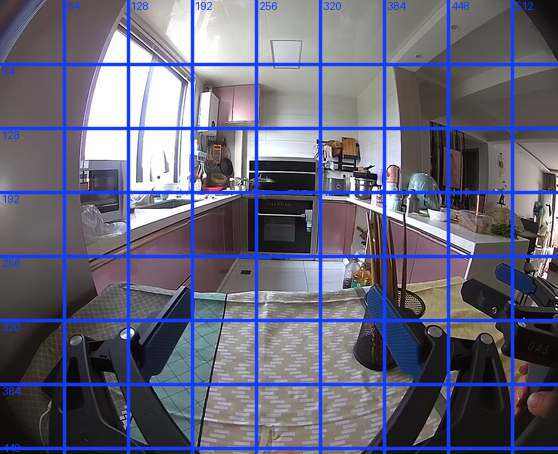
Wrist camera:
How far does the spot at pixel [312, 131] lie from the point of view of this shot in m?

Approx. 2.72 m

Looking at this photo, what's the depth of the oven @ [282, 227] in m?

Approx. 2.47 m

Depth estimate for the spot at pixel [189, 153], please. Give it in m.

Approx. 2.12 m

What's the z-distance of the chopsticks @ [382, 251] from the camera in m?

Approx. 0.29 m

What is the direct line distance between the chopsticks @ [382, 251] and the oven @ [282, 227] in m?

Approx. 2.18 m

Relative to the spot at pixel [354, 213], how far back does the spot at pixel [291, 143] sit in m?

Approx. 0.56 m

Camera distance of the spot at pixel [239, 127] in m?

Approx. 2.66 m

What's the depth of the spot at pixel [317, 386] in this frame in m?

Approx. 0.21 m

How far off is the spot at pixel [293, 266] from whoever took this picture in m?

Approx. 2.37 m

